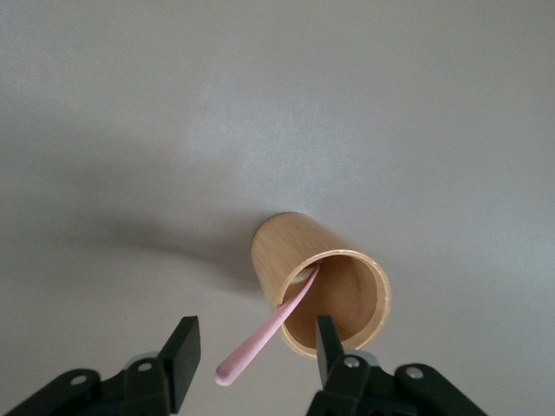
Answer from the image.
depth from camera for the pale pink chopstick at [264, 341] 6.5 in
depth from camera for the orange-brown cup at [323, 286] 11.5 in
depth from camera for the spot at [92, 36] 10.4 in
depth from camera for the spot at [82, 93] 10.6 in
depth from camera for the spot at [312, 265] 12.0 in
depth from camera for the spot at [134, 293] 12.2 in
